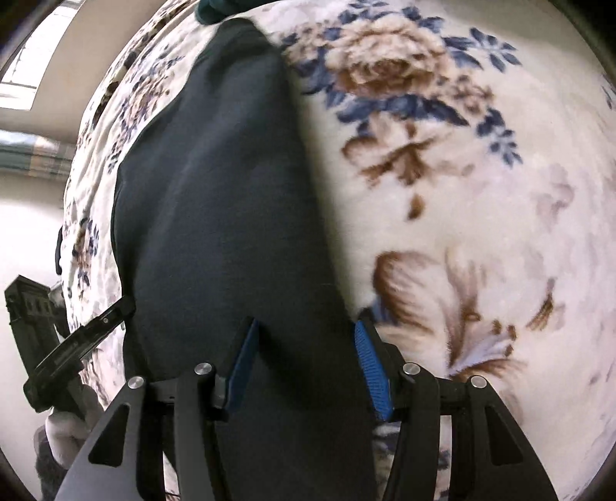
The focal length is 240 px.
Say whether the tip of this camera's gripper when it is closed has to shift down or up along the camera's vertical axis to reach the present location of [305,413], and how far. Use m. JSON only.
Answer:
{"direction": "down", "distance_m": 0.057}

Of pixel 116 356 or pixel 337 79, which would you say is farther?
pixel 116 356

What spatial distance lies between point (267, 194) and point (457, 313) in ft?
0.446

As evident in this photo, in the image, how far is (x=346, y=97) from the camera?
0.476ft

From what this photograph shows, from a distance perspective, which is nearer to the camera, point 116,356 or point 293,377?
point 293,377

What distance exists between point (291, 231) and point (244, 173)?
5.1 centimetres

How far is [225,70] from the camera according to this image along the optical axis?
0.167 metres

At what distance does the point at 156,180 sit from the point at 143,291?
10.1 centimetres

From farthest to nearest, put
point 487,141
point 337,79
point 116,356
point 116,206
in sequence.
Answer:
point 116,356 → point 116,206 → point 337,79 → point 487,141

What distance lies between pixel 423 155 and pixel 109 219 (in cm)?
41.9

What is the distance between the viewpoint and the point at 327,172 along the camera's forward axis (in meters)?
0.153

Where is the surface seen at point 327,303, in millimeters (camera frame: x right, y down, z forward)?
(11, 24, 132)

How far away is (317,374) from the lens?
0.412ft

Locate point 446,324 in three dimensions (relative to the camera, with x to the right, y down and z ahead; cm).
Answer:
(8.4, 3.8, 12.1)

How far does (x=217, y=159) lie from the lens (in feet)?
0.486

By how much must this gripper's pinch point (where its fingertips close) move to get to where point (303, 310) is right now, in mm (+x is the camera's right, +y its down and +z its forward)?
(-3, -9, 1)

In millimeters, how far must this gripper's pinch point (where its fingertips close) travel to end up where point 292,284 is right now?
26

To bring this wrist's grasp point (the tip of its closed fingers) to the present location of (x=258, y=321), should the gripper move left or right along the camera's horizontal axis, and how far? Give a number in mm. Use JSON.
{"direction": "left", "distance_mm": 29}

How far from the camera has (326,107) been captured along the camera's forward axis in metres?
0.152

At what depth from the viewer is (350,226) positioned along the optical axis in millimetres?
147

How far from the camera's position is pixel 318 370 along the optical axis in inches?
4.95

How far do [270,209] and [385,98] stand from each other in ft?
0.378

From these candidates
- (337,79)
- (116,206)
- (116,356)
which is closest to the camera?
(337,79)

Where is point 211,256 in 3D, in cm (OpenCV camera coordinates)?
(-6.1, -0.3, 14.4)

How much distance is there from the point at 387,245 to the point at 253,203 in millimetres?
85

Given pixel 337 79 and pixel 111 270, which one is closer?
pixel 337 79

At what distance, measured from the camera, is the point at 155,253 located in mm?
166
